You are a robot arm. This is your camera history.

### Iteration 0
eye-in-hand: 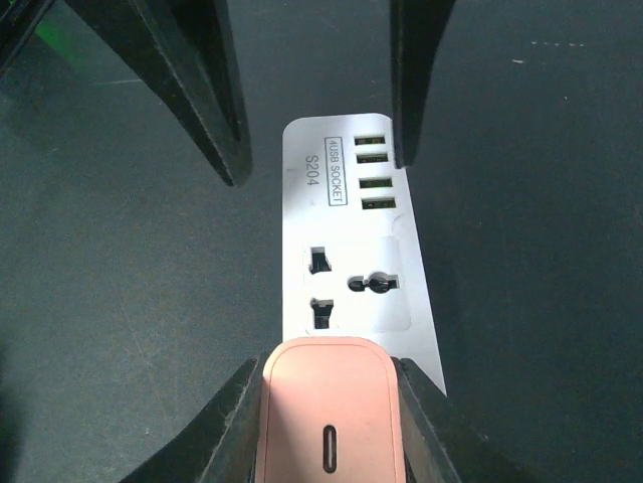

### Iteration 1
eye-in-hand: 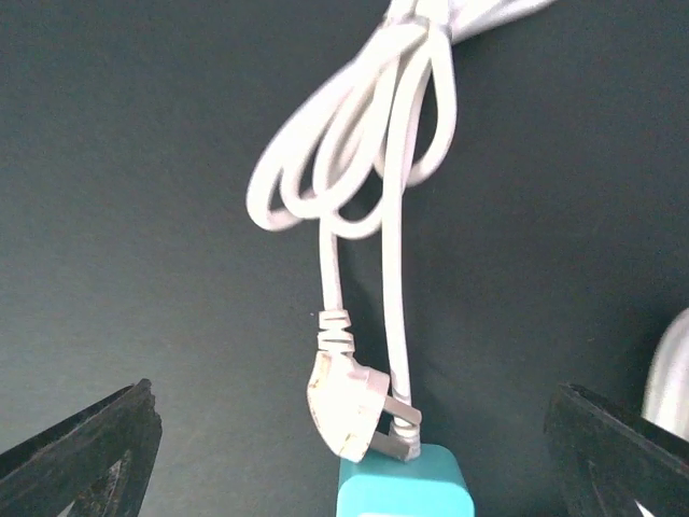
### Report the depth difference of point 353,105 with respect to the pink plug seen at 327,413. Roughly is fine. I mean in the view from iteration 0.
by 138 millimeters

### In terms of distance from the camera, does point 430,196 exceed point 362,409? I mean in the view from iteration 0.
yes

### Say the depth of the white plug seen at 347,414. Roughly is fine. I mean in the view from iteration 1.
Looks like 151 millimeters.

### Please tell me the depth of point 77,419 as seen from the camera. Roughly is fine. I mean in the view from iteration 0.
Somewhere near 148 millimeters.

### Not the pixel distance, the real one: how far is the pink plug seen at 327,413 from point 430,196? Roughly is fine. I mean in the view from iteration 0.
I get 132 millimeters.

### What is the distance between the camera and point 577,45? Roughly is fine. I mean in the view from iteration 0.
It's 233 millimeters away.

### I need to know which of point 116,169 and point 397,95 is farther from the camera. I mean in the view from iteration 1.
I'd go with point 116,169.

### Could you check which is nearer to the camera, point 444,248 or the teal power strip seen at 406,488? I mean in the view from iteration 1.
Going with the teal power strip seen at 406,488.

